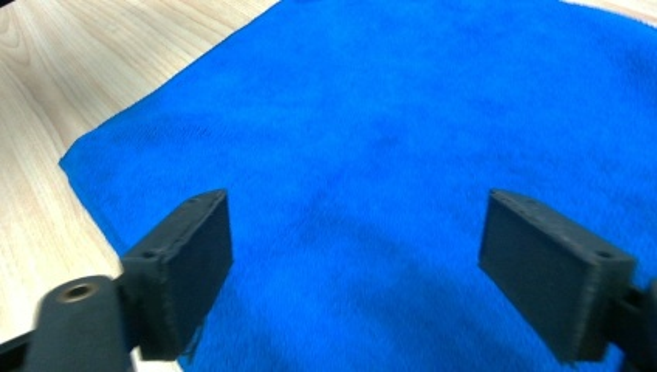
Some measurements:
Relative to the camera, the spot at (481, 172) sits at a depth of 0.158 metres.
The z-distance from the camera to the blue cloth located at (403, 140) is 0.174 metres.
In camera coordinates, the spot at (293, 78) has a depth of 0.215 metres.
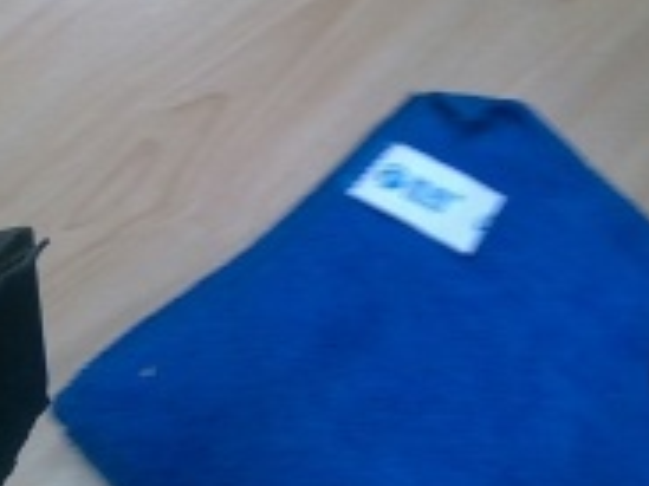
Relative to the camera, the spot at (225, 189) sits at a depth of 0.215 metres.
The z-distance from the camera to the cloth located at (508, 384) is 0.195 metres.
In camera coordinates, the spot at (140, 399) has a depth of 0.179 metres.
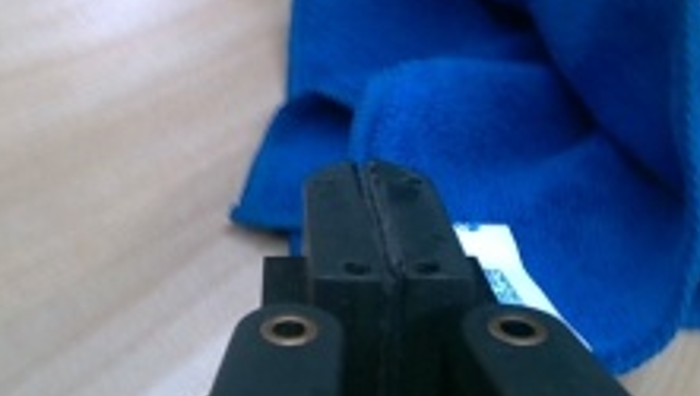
Relative to the camera, the spot at (486, 115) sits at a depth of 0.216 metres.
The z-distance from the camera to the spot at (36, 178) is 0.188 metres.
In camera coordinates, the spot at (280, 52) has a depth of 0.240 metres.
